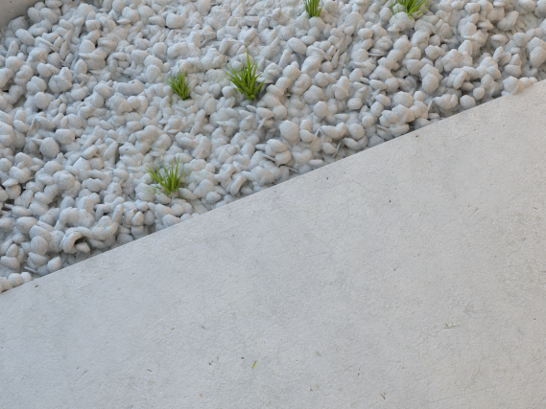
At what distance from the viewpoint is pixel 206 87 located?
204 centimetres

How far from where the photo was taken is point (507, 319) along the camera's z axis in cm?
178

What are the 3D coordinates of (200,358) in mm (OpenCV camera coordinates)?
(-150, 318, 1734)

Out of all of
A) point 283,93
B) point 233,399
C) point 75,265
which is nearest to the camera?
point 233,399

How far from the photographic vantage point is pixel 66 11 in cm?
213

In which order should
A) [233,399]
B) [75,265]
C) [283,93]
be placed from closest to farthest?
[233,399] < [75,265] < [283,93]

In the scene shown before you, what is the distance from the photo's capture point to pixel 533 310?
5.86 ft

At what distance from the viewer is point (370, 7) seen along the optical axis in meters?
2.12

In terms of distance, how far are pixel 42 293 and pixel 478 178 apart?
99cm

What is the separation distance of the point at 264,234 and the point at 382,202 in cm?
27

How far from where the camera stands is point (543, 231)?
1864 millimetres

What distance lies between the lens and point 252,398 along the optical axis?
1.70 m

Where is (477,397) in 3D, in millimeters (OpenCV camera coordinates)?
(414, 393, 1704)

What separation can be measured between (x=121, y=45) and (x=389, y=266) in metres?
0.85

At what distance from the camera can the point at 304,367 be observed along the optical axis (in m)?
1.73

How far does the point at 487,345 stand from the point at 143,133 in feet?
2.94

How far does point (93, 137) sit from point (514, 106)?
0.99 m

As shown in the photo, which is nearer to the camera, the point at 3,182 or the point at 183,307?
the point at 183,307

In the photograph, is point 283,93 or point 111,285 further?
point 283,93

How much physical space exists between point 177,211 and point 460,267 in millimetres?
635

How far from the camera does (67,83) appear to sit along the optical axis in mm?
2022

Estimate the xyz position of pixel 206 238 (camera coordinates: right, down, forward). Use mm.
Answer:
(-145, 76, 1847)

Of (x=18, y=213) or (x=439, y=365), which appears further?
(x=18, y=213)
